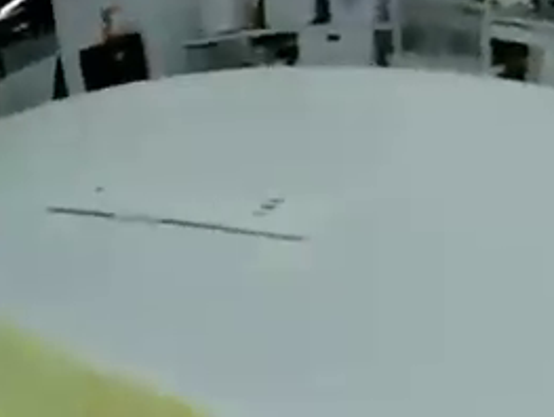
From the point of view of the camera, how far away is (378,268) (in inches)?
9.32

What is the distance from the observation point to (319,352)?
18.7 centimetres

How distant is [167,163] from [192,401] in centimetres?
31.8

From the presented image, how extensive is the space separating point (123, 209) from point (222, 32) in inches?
93.58

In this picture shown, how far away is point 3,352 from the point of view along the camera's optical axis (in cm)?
22.4

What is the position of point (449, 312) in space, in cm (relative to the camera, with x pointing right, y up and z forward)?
(8.2, -4.8, 19.6)

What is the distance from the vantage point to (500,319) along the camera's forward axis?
186mm

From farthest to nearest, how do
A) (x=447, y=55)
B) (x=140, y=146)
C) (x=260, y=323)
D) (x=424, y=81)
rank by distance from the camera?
(x=447, y=55), (x=424, y=81), (x=140, y=146), (x=260, y=323)

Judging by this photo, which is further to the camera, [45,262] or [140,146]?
[140,146]

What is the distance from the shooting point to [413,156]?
1.234 feet

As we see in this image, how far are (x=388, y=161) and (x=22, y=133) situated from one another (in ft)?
3.010

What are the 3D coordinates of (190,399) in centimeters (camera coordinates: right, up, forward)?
(-3.9, -7.8, 17.5)

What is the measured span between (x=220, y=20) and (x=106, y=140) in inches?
82.99

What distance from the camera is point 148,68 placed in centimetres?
272.0

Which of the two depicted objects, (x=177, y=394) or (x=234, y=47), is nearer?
(x=177, y=394)

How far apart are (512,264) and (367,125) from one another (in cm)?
27.6

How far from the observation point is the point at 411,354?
0.579 ft

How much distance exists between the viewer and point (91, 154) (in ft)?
1.850

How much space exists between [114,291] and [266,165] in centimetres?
18.4

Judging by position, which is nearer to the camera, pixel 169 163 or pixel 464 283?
pixel 464 283

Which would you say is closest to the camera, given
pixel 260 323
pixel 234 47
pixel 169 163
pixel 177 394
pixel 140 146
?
pixel 177 394

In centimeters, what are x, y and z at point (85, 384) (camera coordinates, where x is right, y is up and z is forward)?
(-9.5, -7.6, 18.8)

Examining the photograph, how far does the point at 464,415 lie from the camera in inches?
5.65
